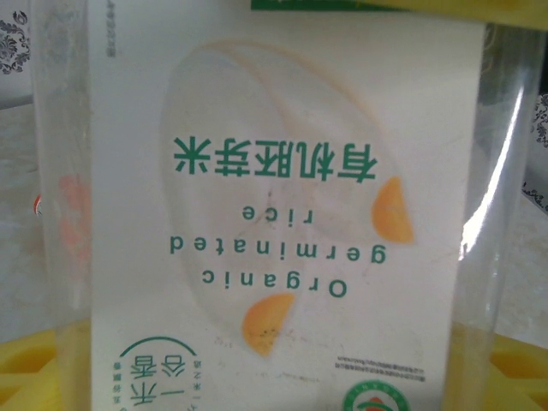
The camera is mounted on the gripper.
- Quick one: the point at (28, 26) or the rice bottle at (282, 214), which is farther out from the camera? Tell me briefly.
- Looks like the point at (28, 26).
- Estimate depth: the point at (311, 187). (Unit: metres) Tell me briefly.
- About 0.054 m.
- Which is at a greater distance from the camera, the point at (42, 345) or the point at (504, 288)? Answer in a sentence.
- The point at (504, 288) is the farther one.
